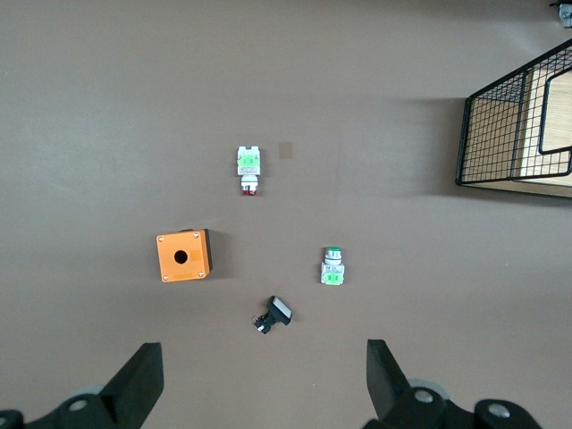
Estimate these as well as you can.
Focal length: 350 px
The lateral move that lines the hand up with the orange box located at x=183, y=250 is 16.1 centimetres to the left.
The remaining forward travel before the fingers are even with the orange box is 39.6 centimetres.
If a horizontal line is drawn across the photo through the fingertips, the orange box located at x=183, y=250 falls above it.
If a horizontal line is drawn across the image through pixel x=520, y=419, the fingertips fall above it.
